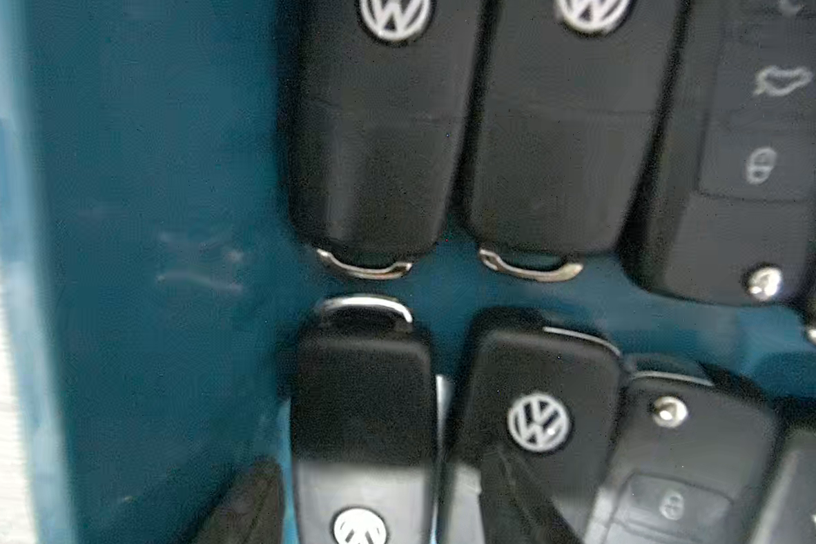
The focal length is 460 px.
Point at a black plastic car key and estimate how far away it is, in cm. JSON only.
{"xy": [360, 447], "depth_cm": 10.5}
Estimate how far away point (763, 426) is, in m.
0.102
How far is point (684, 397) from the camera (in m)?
0.102
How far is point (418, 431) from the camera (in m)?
0.104
